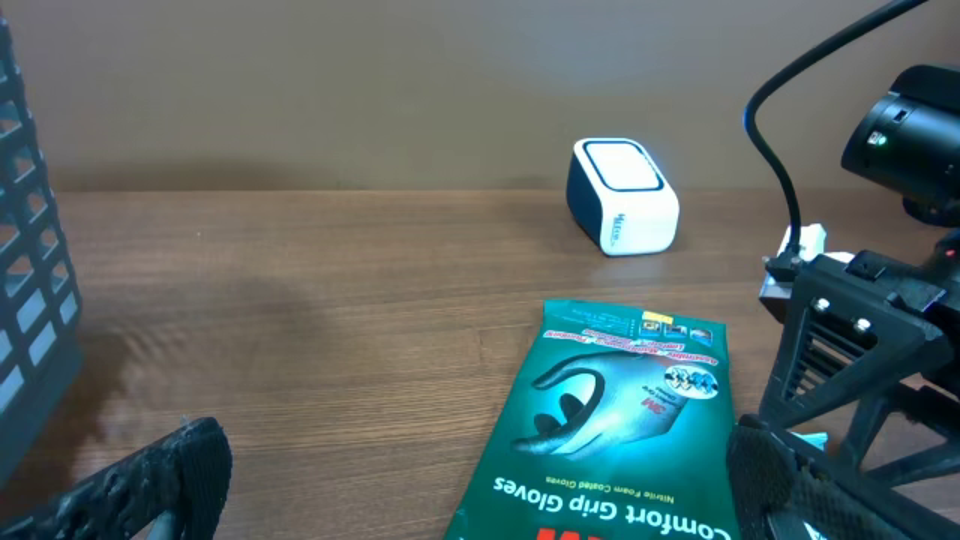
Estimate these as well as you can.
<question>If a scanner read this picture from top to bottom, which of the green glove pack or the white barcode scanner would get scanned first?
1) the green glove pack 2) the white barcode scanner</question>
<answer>2</answer>
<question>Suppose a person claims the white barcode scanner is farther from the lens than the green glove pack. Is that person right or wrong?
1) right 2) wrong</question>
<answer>1</answer>
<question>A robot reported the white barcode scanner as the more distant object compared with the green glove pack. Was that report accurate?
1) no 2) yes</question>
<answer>2</answer>
